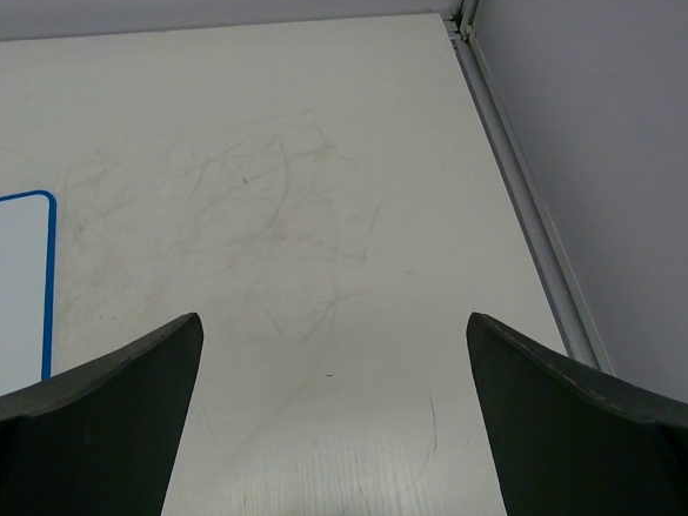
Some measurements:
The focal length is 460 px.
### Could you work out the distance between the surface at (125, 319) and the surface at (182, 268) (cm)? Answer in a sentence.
Measured point to point, the surface at (125, 319) and the surface at (182, 268) are 7.1 cm apart.

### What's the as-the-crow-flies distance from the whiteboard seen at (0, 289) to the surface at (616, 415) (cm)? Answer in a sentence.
A string stretched from the whiteboard seen at (0, 289) to the surface at (616, 415) would measure 52.6 cm.

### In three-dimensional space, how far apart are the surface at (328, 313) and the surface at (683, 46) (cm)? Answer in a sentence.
As the crow flies, the surface at (328, 313) to the surface at (683, 46) is 34.8 cm.

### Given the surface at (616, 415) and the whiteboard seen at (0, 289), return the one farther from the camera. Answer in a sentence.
Depth comparison of the surface at (616, 415) and the whiteboard seen at (0, 289): the farther is the whiteboard seen at (0, 289).

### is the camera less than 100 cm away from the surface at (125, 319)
Yes.

